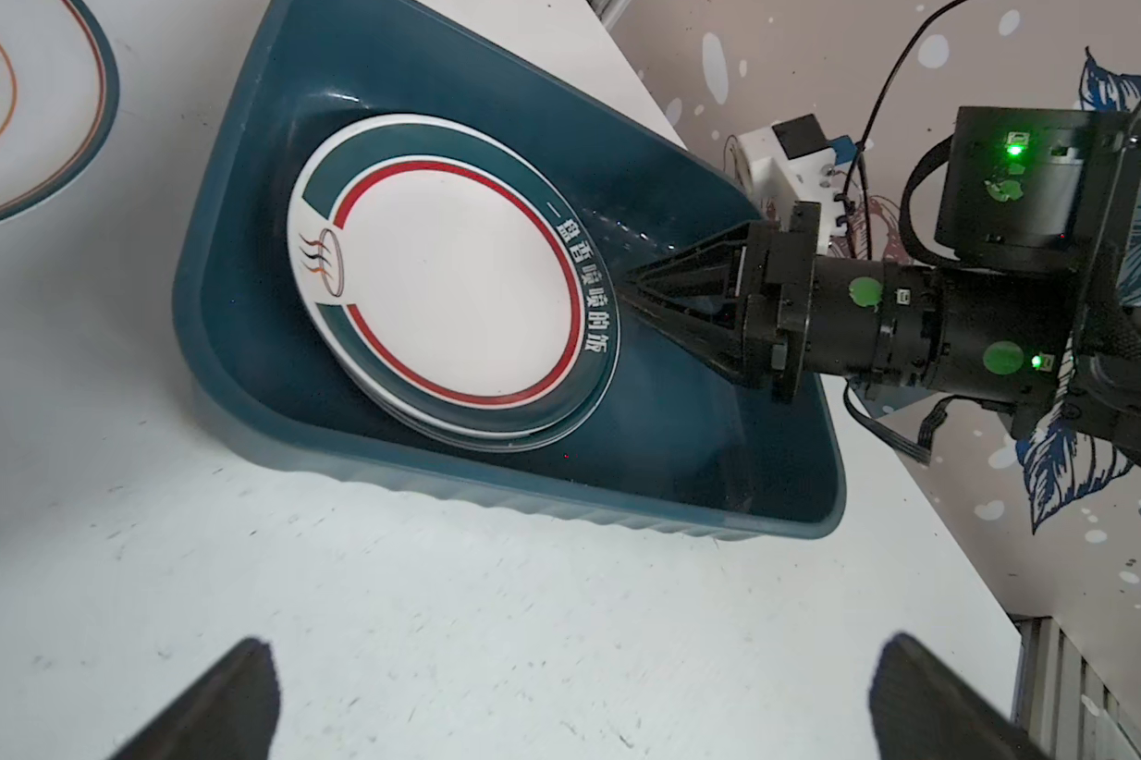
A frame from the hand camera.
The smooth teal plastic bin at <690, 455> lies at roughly 39.8 cm from the camera.
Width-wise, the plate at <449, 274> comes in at 18.5 cm.
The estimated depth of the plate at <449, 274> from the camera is 33.5 cm.
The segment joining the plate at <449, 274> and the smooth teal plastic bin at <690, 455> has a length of 18.7 cm.
